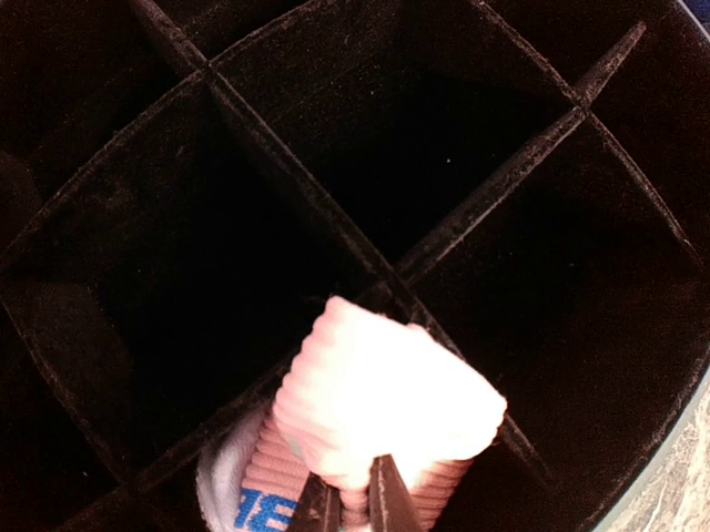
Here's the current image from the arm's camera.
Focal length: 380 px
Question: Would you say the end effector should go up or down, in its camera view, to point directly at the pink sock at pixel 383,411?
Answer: up

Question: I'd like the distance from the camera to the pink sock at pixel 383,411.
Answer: 70 mm

